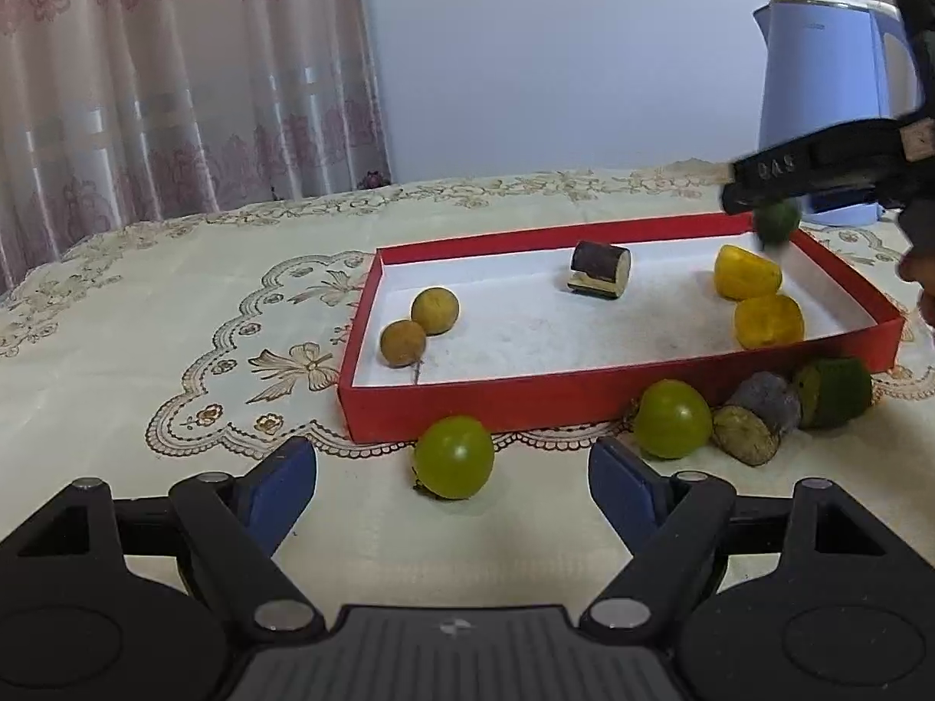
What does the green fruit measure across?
3.4 cm.
